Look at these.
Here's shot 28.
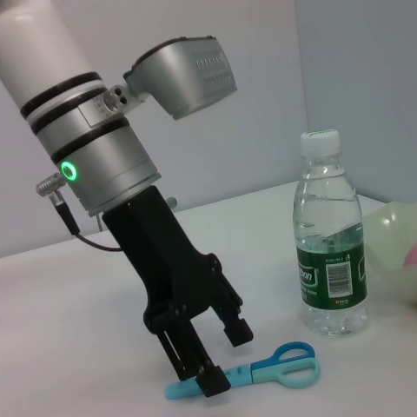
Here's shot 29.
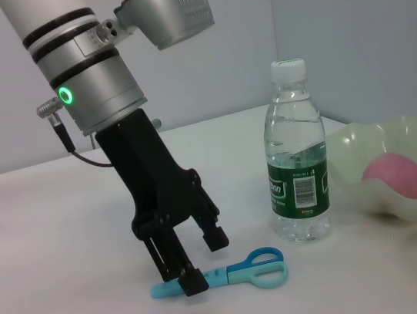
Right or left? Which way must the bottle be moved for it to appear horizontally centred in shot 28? Left
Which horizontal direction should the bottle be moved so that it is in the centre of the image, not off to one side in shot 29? Left
